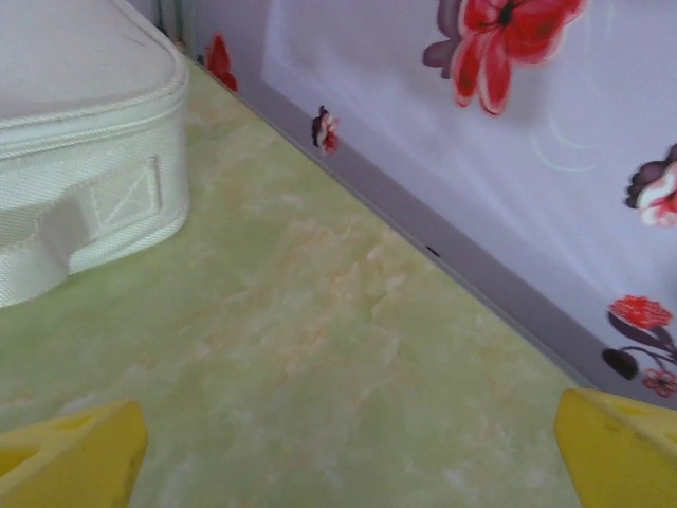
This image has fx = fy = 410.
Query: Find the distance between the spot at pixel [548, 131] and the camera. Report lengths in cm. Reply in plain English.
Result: The depth is 26.3cm.
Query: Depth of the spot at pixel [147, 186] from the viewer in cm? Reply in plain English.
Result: It's about 20.2cm away.
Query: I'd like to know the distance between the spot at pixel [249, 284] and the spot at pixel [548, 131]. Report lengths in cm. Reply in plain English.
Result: roughly 21.1cm
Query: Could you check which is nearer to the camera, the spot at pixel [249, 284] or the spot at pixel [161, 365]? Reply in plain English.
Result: That's the spot at pixel [161, 365].
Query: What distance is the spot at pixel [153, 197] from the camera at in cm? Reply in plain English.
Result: 21.0cm.
